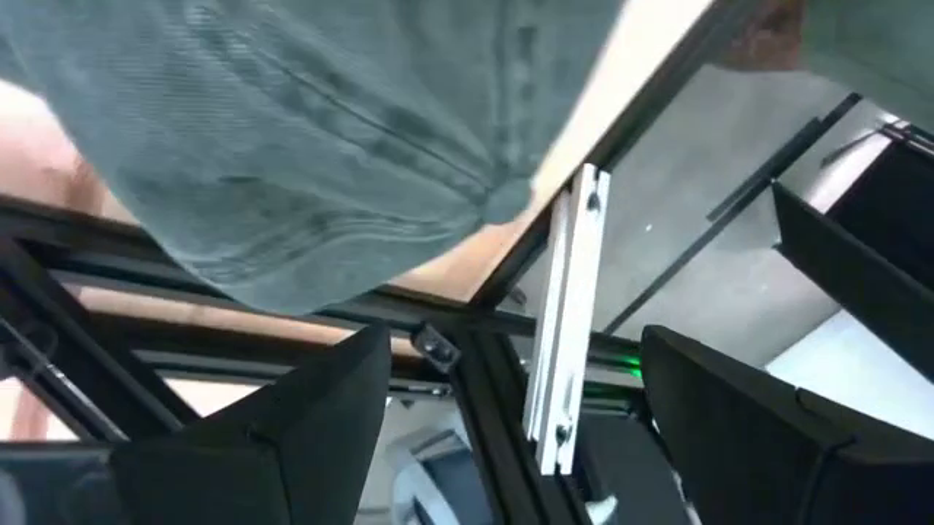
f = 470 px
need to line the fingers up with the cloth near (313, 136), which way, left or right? left
